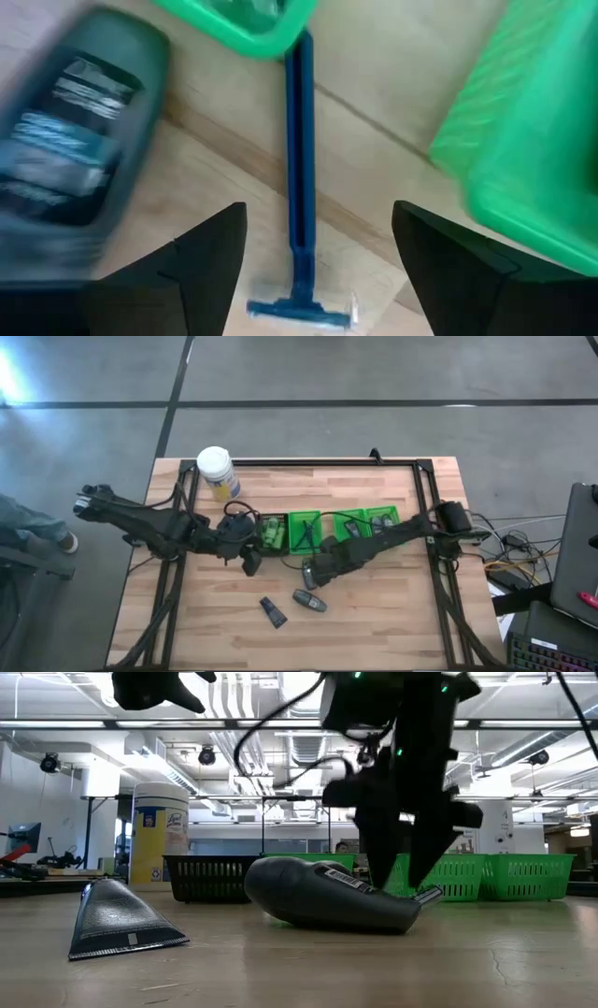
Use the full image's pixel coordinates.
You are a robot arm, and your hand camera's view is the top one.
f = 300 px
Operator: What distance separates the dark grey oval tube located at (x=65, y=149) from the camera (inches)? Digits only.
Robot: 3.7
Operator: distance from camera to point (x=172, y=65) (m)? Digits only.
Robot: 0.123
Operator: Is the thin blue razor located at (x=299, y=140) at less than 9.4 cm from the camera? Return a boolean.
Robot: False
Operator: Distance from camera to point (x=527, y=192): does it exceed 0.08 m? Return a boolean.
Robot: True
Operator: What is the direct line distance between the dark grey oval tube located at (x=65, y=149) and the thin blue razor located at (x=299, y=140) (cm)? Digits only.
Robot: 7.8
